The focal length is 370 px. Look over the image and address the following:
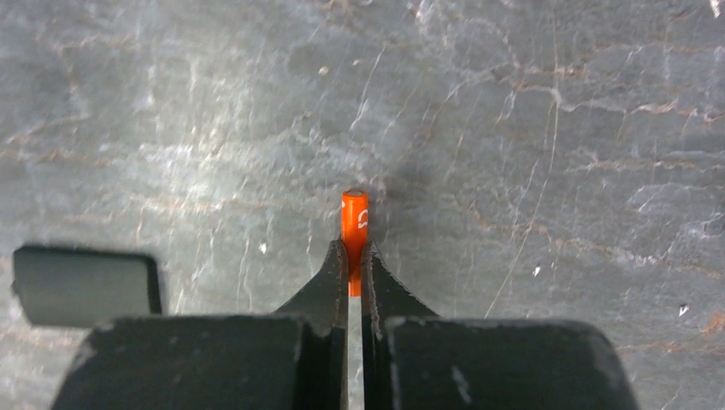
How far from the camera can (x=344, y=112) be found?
5.43 inches

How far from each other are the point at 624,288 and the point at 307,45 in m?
0.168

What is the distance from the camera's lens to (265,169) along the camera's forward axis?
0.475 ft

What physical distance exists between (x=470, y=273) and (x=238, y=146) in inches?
4.31

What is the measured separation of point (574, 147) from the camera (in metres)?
0.142

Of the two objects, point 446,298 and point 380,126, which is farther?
point 446,298

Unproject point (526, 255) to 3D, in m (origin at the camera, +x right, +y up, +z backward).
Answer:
(0.071, -0.021, -0.157)

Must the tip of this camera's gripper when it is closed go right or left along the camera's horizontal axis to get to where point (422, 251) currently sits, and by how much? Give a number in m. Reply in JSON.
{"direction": "right", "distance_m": 0.028}

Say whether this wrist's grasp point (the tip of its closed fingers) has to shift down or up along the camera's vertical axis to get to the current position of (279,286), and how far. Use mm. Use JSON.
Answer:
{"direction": "down", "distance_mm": 18}

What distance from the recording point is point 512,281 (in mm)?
161

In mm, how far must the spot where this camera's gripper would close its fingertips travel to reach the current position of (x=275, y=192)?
39

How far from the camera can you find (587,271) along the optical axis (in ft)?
0.523

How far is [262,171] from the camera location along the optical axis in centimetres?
14.5

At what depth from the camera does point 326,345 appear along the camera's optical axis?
0.044 m

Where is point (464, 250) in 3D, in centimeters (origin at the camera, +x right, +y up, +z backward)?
(4.4, -1.9, -15.6)

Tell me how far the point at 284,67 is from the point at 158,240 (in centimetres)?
8.9

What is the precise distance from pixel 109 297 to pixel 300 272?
86 millimetres

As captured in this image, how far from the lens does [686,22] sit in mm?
128

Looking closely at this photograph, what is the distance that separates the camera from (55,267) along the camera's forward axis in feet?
0.509

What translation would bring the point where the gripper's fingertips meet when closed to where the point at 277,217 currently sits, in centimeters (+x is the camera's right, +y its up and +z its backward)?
(-3.2, 1.2, -0.2)

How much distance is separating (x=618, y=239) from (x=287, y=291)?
143mm

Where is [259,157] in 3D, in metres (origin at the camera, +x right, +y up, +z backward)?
(-0.039, 0.019, -0.143)

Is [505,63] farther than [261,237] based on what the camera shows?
No

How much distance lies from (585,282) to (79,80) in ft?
0.716
